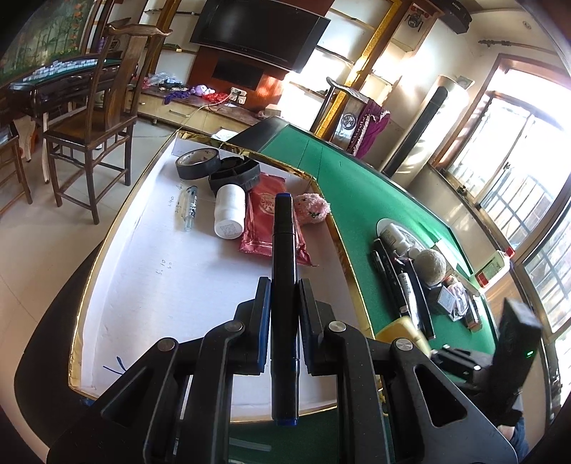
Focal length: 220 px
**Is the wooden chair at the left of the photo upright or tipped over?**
Upright

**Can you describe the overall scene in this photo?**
A big shallow container sits on a green-topped table, with several small items gathered at its far end and more clutter beside it. Dark gripper parts reach in from the bottom of the view. Behind the table are a tiled floor, wooden chairs, a dark screen high up and bright windows on the right.

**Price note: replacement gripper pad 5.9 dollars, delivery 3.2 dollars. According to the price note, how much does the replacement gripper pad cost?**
The replacement gripper pad costs 5.9 dollars.

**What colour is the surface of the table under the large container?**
Green

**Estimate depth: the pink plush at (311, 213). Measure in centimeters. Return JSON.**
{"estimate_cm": 28.7}

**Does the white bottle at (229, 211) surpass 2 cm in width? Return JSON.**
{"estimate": true}

